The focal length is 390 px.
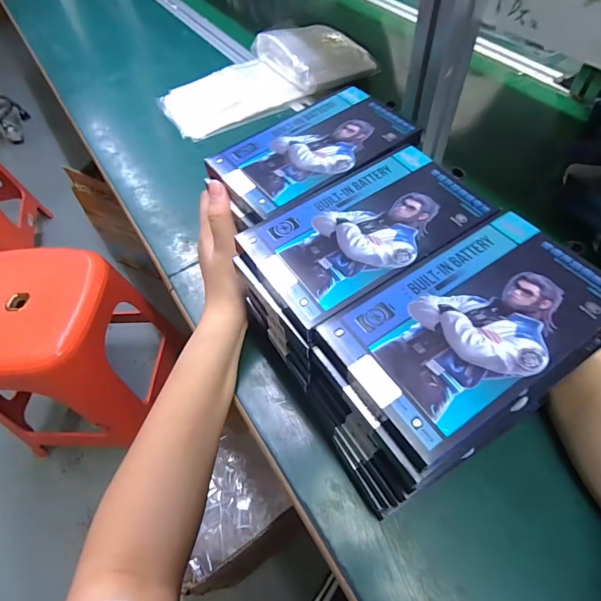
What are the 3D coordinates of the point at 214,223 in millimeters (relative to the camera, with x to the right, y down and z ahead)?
(-71, -64, 322)

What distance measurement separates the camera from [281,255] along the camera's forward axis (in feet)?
0.88

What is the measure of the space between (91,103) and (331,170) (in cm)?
53.6

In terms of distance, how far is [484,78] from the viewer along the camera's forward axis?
90.0 cm

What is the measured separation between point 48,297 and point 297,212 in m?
0.70

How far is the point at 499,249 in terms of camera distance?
0.26 m

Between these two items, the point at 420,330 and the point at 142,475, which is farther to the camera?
the point at 142,475

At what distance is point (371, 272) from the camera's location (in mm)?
255

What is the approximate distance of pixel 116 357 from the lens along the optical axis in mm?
1219

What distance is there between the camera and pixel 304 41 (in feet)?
2.01

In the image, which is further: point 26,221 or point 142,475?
point 26,221

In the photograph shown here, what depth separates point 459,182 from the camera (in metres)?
0.29

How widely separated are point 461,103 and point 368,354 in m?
0.99

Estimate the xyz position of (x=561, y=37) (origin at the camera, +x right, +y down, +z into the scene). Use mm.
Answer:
(201, -203, 304)

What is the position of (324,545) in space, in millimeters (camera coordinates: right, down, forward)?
(18, 182, 284)

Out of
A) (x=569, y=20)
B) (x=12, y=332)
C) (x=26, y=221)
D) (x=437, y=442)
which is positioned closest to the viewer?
(x=437, y=442)

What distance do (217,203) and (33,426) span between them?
3.446ft

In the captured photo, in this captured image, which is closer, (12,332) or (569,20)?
(569,20)

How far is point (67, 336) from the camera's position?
0.72 metres

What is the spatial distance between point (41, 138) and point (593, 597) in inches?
95.07

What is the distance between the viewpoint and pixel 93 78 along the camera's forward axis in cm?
69.9

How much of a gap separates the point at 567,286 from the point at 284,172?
214 mm

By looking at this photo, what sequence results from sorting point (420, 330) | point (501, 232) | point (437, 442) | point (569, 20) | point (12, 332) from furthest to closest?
1. point (12, 332)
2. point (569, 20)
3. point (501, 232)
4. point (420, 330)
5. point (437, 442)
